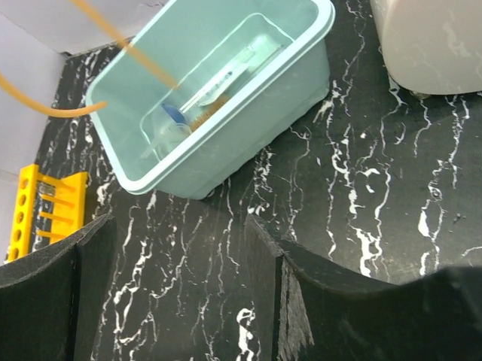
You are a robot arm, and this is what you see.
Q: The teal bin @ (x=212, y=39): still ahead of the fingertips after they advance 40 inches in the direction they face?
A: No
Q: The gripper needs to line up with the teal bin @ (x=212, y=39); what side-to-side move does that take?
A: Right: 1.5 inches
